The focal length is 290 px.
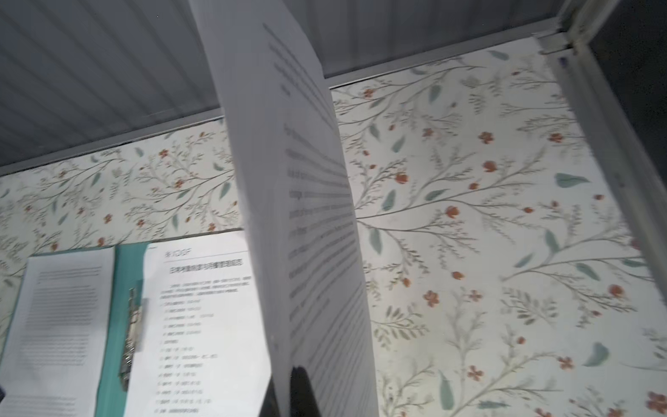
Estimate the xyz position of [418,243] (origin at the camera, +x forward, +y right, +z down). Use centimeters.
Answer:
(37.6, 10.1, 4.2)

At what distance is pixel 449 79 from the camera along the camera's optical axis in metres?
0.46

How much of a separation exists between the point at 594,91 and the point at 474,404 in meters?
0.41

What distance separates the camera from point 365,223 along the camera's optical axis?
39.4 centimetres

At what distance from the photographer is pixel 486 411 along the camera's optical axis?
1.013 ft

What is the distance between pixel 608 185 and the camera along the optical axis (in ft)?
1.23

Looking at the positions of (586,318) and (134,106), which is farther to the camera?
(134,106)

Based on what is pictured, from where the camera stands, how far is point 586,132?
15.85 inches

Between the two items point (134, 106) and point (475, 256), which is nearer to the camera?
point (475, 256)

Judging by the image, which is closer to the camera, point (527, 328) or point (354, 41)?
point (527, 328)

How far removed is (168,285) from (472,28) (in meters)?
0.59

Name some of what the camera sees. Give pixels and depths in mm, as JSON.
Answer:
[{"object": "teal folder", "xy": [113, 324], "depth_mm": 383}]

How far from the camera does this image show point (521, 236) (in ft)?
1.20

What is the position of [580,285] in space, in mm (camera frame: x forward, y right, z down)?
(342, 254, 77)

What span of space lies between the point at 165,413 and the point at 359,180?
15.35 inches

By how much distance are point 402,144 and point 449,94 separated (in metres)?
0.10

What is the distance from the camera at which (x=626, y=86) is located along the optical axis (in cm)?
43.7

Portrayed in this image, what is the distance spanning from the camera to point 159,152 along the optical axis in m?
0.49
